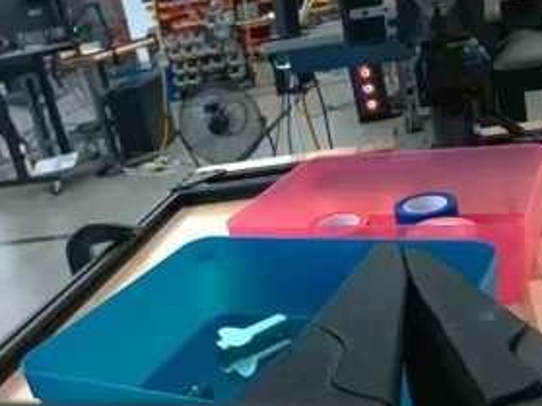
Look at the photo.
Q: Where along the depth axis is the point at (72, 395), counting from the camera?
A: 32.5 cm
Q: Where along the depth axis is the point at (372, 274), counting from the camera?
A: 9.2 cm
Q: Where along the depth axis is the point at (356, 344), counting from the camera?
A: 7.0 cm
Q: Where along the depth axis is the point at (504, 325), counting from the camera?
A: 7.4 cm
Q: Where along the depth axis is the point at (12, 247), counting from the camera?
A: 302.7 cm
